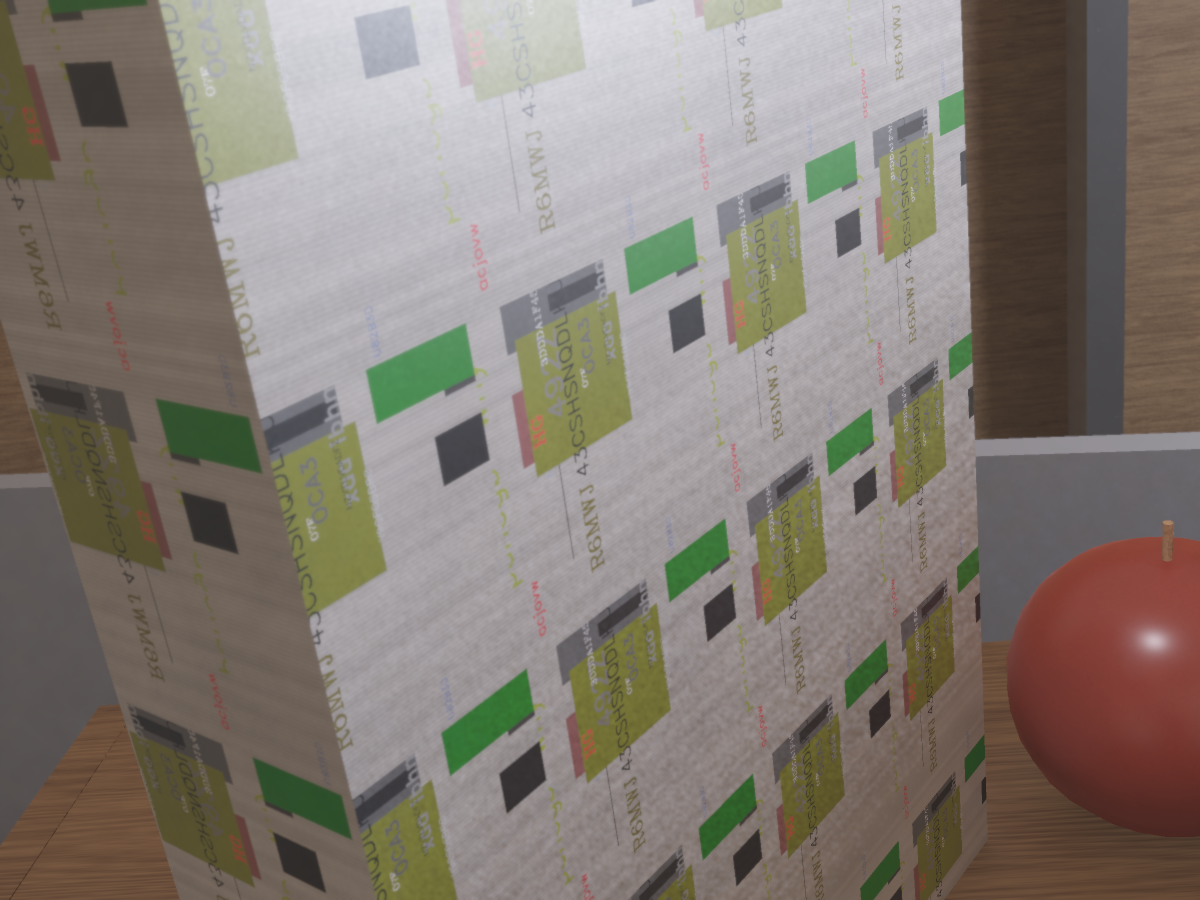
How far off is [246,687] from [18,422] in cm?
288.7

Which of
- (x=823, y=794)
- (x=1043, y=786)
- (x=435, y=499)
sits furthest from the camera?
(x=1043, y=786)

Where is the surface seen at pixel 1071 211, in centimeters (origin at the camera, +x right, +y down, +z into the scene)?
(81.9, -41.4, 245.7)

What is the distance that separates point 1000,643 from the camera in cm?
46.3

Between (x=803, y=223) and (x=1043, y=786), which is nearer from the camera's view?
(x=803, y=223)

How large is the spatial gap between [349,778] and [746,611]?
0.315 feet

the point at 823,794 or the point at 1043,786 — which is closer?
the point at 823,794

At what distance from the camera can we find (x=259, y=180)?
16.1cm

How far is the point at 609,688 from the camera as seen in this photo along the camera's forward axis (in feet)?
0.750

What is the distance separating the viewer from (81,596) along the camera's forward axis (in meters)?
0.839

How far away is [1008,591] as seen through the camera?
0.709 m

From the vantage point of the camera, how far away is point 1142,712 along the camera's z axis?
13.14 inches

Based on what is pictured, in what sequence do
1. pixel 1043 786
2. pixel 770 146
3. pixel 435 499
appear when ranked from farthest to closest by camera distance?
pixel 1043 786
pixel 770 146
pixel 435 499

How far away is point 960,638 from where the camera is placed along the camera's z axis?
1.117 ft

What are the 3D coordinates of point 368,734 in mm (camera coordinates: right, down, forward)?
(-31, 38, 187)

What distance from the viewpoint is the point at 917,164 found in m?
0.288

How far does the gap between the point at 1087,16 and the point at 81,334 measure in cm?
212.7

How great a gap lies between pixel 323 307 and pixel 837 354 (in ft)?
0.424

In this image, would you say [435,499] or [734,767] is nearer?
[435,499]

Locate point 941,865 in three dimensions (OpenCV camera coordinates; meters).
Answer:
(0.085, 0.103, 0.352)

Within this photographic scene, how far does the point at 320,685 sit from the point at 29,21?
8.7 cm

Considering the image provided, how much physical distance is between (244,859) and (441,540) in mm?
62

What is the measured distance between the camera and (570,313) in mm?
207
